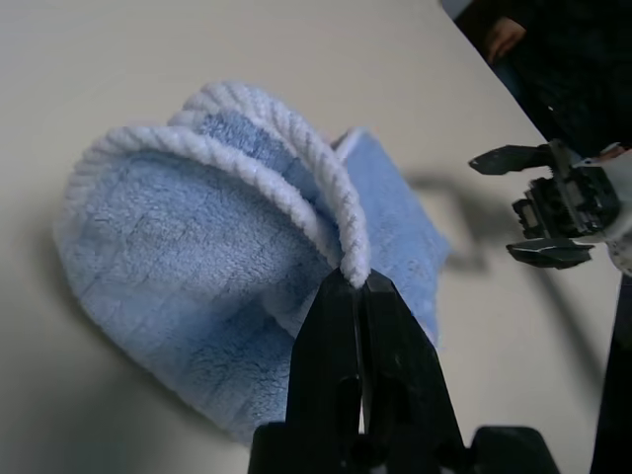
### What's the camera's distance to point [62, 171] in cm?
About 20.7 cm.

### How much distance lies between point [99, 274] and point [566, 309], point to point in cm?
About 49.2 cm.

### quick check: point [566, 309] or point [232, 265] closer to cam?
Point [232, 265].

### distance camera point [558, 182]
Give it in cm.
About 34.4 cm.

### Depth reading at point [299, 181] in cm?
About 12.2 cm.

### Let me know the depth of point [22, 70]. Give it in cm.
About 22.0 cm.

### In this photo, does point [99, 274] lie less than 5.7 cm from the point the shot was taken from?
No.

